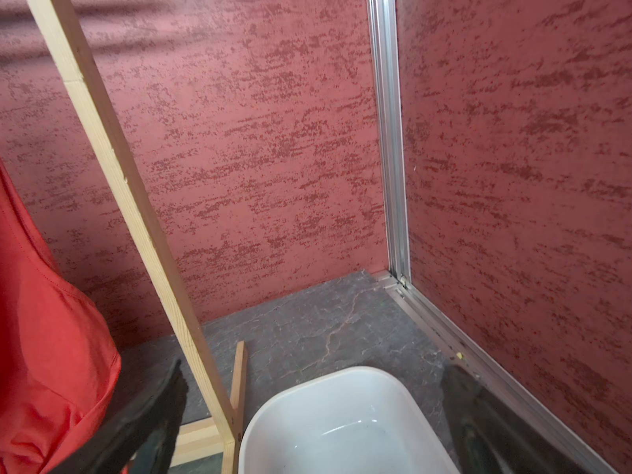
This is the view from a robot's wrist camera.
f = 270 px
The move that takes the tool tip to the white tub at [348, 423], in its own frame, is 0.040 m right, 0.218 m down and 0.111 m forward.
